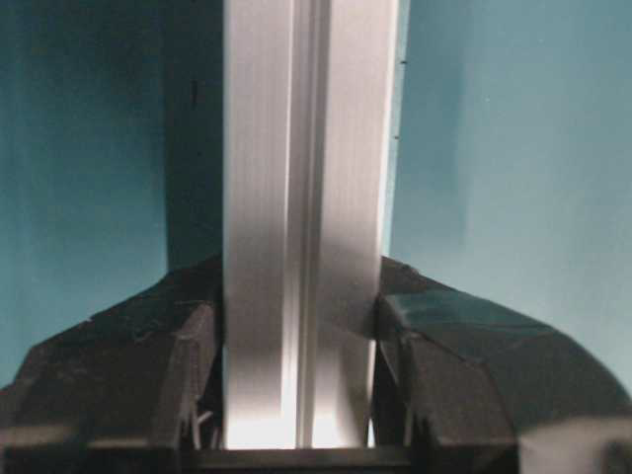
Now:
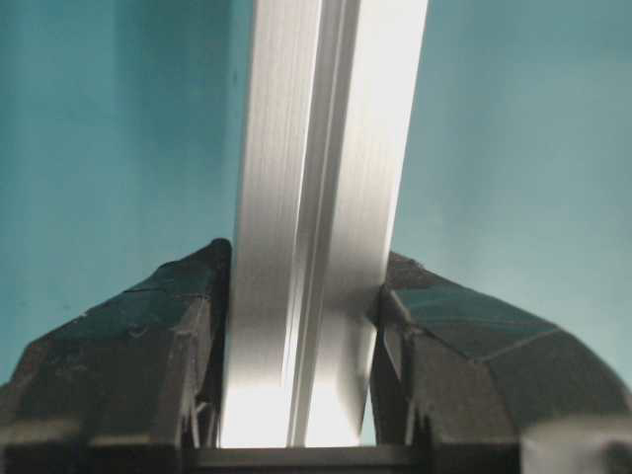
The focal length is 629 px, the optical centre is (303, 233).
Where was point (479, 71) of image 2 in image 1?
[587, 152]
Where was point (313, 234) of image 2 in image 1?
moved
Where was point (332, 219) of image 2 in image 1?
moved
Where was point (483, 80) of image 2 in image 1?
[595, 166]
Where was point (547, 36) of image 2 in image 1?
out of view
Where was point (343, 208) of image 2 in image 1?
moved
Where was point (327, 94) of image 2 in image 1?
moved
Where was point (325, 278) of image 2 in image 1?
moved
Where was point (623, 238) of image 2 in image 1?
out of view
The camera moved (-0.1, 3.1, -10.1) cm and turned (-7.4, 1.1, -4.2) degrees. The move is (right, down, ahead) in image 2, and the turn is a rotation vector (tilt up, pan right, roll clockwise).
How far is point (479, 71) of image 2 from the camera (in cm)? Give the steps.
Match in image 1: (587, 152)
Lens distortion: small
With the camera's turn undone = (587, 152) rotated by (7.4, -1.1, 4.2) degrees = (587, 90)
Shift in x = 587 - 479 = 108 px
Pixels from centre = 587 - 303 = 284 px
Depth = (focal length * move right - pixels from centre * move ahead) / shift = (629 * (-0.1) - 284 * (-10.1)) / 108 = (-62.9 - (-2868.4)) / 108 = 2805.5 / 108 = 26.0 cm
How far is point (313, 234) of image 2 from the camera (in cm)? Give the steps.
Match in image 1: it moved, so can't triangulate
Estimated depth ~ 12.0 cm
